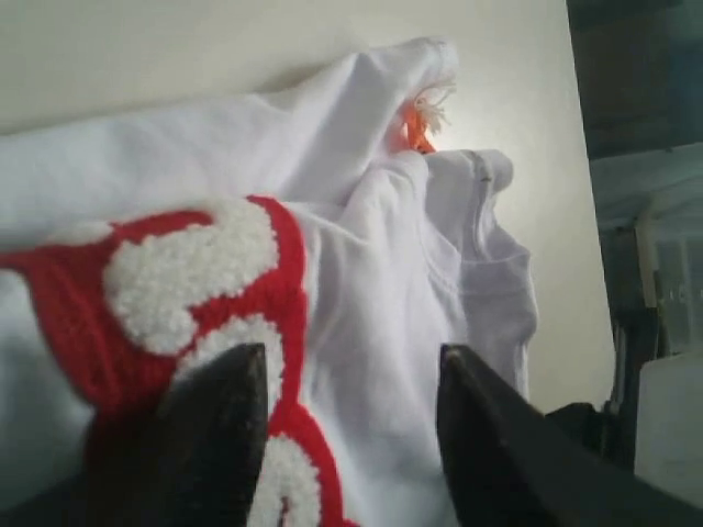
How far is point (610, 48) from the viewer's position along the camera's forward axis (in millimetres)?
2372

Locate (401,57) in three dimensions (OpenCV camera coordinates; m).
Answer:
(0.023, -0.081, 0.243)

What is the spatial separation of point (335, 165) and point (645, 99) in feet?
8.838

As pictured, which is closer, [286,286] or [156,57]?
[286,286]

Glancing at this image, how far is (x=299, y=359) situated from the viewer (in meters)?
0.135

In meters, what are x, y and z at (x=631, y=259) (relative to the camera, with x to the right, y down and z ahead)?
(0.900, 0.066, 1.743)

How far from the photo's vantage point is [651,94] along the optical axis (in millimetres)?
2431

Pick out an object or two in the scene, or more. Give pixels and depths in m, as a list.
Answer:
- orange neck tag (417, 123): 0.249 m
- logo (186, 286): 0.101 m

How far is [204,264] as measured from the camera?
105mm

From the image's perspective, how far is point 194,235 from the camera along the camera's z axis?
4.17 inches

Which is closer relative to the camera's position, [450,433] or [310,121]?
[450,433]

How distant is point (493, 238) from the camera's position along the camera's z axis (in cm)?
27.3

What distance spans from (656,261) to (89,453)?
1814 mm

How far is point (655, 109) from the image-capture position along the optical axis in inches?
96.64

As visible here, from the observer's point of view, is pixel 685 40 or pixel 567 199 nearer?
pixel 567 199

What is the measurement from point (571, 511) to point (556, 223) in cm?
54.3

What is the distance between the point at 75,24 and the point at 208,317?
0.273 ft

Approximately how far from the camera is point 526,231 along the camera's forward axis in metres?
0.463
